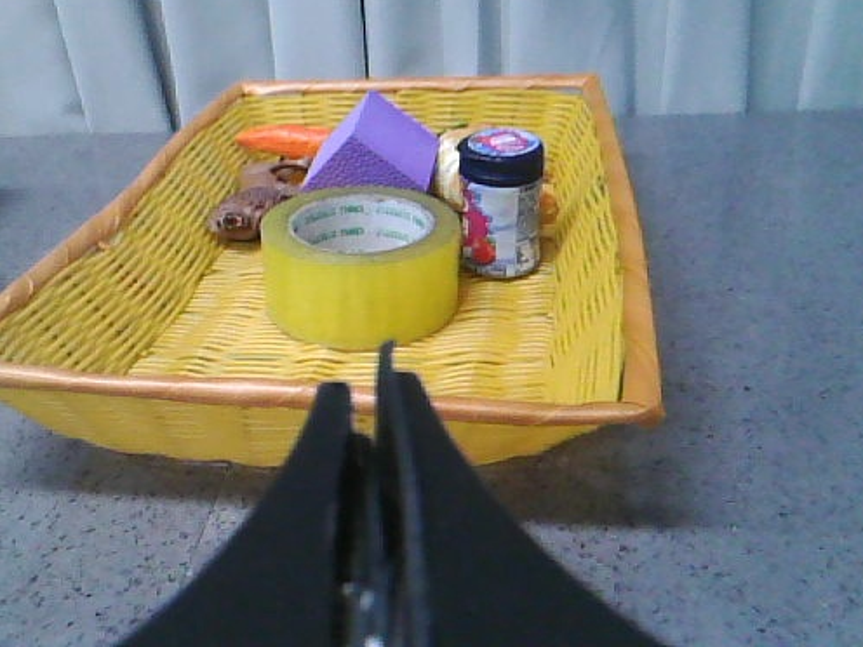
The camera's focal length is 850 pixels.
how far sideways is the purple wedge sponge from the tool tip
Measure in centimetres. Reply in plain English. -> The side offset from the fingertips to the purple wedge sponge works out to 0.7 centimetres right.
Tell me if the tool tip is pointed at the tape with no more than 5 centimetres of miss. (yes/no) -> no
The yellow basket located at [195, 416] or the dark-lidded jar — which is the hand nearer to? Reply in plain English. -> The hand is nearer to either the yellow basket or the dark-lidded jar, and that one is the yellow basket.
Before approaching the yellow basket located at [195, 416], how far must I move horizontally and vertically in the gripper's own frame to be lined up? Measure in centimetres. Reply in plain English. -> The alignment correction needed for the yellow basket located at [195, 416] in the end effector's frame is 6.8 centimetres left and 12.7 centimetres down.
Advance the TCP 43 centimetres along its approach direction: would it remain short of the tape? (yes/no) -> no
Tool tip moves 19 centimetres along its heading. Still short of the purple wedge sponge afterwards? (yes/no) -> yes
